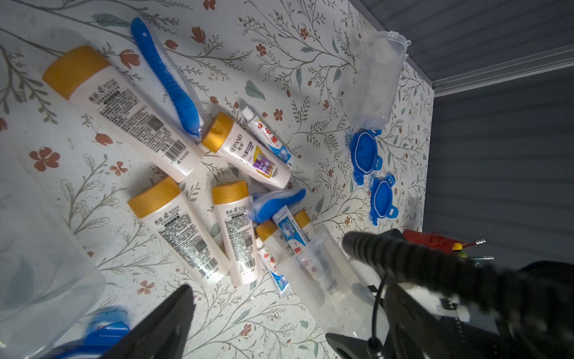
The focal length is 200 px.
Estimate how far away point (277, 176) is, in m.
0.263
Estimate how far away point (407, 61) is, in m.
0.530
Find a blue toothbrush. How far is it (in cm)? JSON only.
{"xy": [190, 118], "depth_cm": 21.1}
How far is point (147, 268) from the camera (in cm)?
20.5
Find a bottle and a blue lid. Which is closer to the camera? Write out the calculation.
Bottle: at (160, 206), depth ≈ 18.8 cm
Blue lid: at (383, 210), depth ≈ 48.5 cm
Compare the depths: 18.8 < 48.5
Closer: bottle
